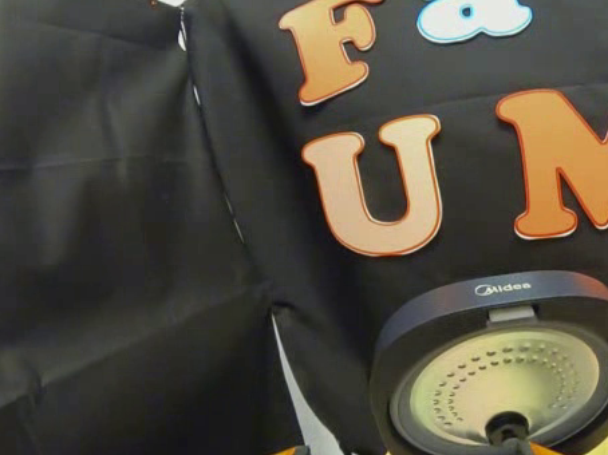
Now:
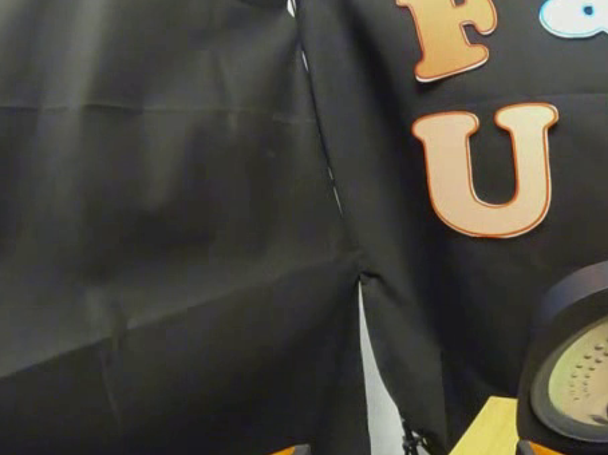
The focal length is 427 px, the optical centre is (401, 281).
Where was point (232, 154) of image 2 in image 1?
[125, 200]
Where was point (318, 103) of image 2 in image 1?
[211, 137]
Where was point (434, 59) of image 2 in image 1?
[316, 81]
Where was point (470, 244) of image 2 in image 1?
[372, 264]
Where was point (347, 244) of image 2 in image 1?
[254, 276]
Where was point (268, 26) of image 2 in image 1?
[157, 64]
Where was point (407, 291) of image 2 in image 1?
[322, 315]
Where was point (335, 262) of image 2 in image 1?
[243, 297]
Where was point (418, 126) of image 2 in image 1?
[307, 151]
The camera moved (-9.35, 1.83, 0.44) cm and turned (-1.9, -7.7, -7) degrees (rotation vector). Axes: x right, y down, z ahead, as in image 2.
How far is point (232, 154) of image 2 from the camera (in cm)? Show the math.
In image 1: (125, 200)
Lens distortion: too large to triangulate
Depth ≈ 79.4 cm
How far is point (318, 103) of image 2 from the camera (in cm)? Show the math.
In image 1: (211, 137)
Lens distortion: too large to triangulate
Depth ≈ 109.9 cm
